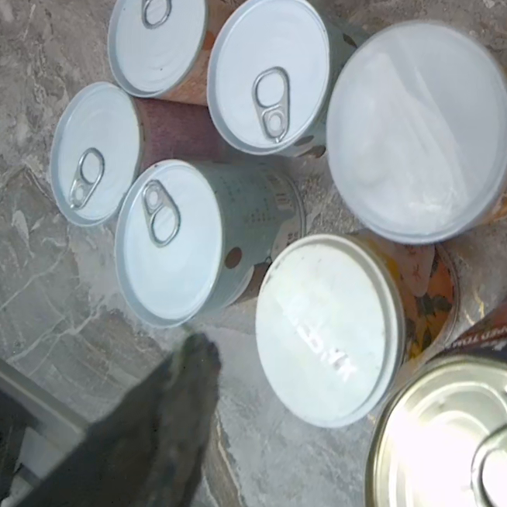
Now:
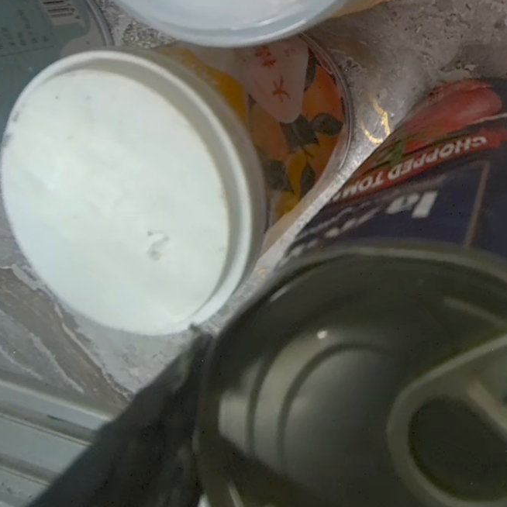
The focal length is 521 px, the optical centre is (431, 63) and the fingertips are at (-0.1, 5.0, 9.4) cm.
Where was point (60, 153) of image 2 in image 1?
[296, 291]
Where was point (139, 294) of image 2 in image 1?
[321, 393]
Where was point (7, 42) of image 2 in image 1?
[257, 218]
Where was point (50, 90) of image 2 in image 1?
[299, 253]
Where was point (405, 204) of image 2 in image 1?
[489, 344]
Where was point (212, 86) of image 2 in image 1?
[384, 264]
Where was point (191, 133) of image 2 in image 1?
[372, 291]
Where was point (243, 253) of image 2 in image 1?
[388, 375]
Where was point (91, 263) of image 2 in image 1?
[296, 366]
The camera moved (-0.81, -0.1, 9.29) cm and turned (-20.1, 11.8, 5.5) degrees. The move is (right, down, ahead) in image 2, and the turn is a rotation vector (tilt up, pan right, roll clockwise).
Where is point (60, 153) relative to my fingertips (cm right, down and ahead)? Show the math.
In image 1: (296, 291)
Lens distortion: small
Without the rotation = (296, 291) rotated by (20.1, -11.8, -5.5) degrees = (205, 120)
Parallax in x = 205 - 60 = 145 px
Pixels from centre = 205 - 431 = -226 px
Depth = (focal length × move right - pixels from centre × move ahead) / parallax = (521 × (-0.81) - (-226) × 9.29) / 145 = (-422.01 - (-2099.54)) / 145 = 1677.53 / 145 = 11.6 cm
Right of the camera = (x - centre x) × depth / focal length = (60 - 431) × 11.6 / 521 = -8.3 cm
Down from the camera = (y - centre y) × depth / focal length = (153 - 63) × 11.6 / 521 = 2.0 cm
From the fingertips = (right, down, depth) - fingertips = (-8.3, 2.0, 11.6) - (-0.1, 5.0, 9.4) = (-8.2, -3.0, 2.2) cm
Between the fingers? no
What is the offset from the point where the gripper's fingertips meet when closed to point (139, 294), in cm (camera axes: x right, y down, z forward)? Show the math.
In image 1: (321, 393)
Lens distortion: small
Without the rotation = (321, 393) rotated by (20.1, -11.8, -5.5) degrees = (249, 199)
Parallax in x = 249 - 139 = 110 px
Pixels from centre = 249 - 431 = -182 px
Depth = (focal length × move right - pixels from centre × move ahead) / parallax = (521 × (-0.81) - (-182) × 9.29) / 110 = (-422.01 - (-1690.78)) / 110 = 1268.77 / 110 = 11.5 cm
Right of the camera ≈ -6.4 cm
Down from the camera ≈ 4.8 cm
From the fingertips = (right, down, depth) - fingertips = (-6.4, 4.8, 11.5) - (-0.1, 5.0, 9.4) = (-6.3, -0.2, 2.1) cm
Between the fingers? no
